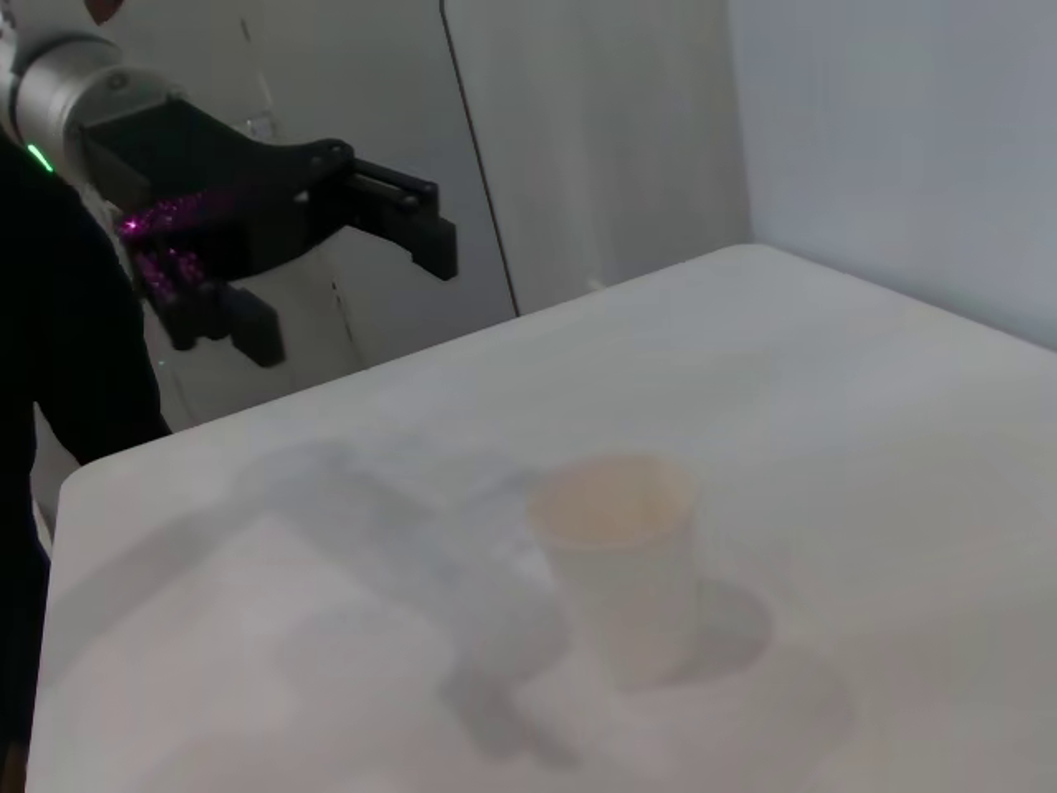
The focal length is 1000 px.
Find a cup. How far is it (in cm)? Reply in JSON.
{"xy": [611, 519], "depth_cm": 45.1}
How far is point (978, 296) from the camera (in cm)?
69.2
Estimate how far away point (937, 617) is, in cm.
43.8
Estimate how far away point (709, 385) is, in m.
0.674
